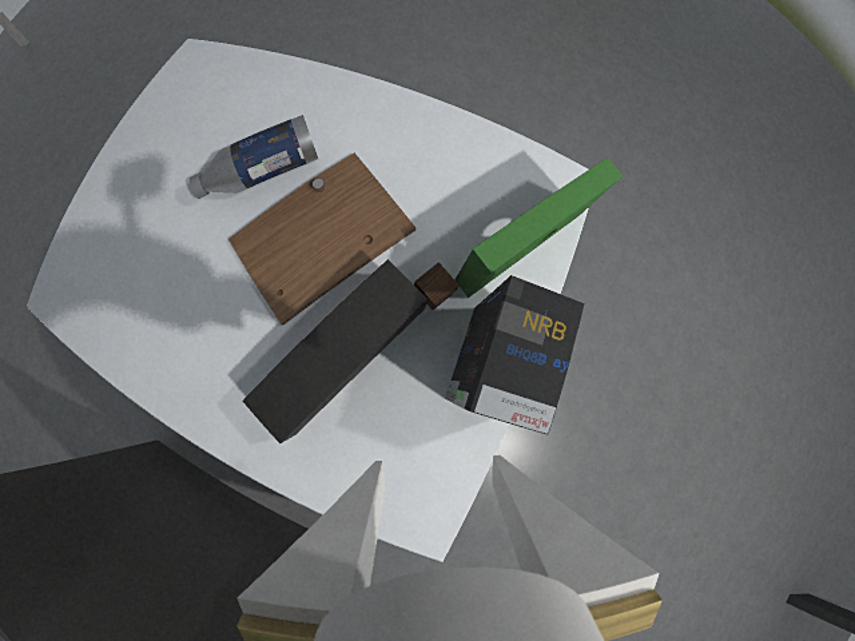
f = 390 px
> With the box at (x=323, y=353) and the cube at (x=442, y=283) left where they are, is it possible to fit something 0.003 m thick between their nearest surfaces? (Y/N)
Y
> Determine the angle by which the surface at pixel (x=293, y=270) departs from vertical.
~90 degrees
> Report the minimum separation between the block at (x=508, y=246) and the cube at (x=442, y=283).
~0.008 m
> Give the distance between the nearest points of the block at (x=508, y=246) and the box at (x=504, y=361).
~0.013 m
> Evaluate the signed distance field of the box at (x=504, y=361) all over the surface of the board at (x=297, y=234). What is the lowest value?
~0.110 m
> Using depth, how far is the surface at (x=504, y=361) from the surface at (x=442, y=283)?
~0.142 m
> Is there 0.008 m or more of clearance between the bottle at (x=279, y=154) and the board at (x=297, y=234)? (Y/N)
Y
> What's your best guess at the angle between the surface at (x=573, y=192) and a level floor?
~0 degrees
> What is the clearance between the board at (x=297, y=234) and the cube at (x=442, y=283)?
~0.051 m
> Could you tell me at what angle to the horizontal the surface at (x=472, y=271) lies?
~90 degrees
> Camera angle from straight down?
~9 degrees
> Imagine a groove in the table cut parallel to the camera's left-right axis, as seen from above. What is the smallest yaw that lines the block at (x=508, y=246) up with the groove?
~37 degrees
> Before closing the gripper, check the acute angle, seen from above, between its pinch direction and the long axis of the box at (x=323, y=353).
~42 degrees
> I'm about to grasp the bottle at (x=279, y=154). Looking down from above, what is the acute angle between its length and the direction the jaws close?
~20 degrees
